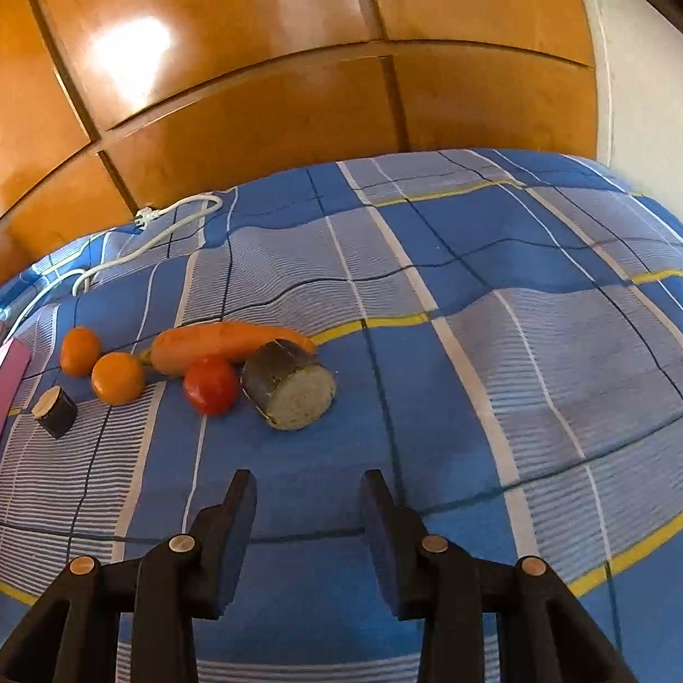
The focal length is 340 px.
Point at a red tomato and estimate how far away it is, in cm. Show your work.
Location: (211, 384)
Edges: (200, 359), (222, 414)
Size in pixels = √((222 - 200)² + (414 - 359)²) = 59 px
Actual size ≈ 3.1 cm
Distance = focal length × actual size / size in pixels = 340 × 3.1 / 59 = 17.9 cm
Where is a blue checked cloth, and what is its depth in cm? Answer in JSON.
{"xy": [544, 359], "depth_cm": 13.9}
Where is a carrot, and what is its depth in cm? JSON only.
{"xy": [232, 342], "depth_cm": 17.5}
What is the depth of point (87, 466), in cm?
17.4
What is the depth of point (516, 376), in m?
0.137
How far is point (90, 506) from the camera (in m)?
0.154
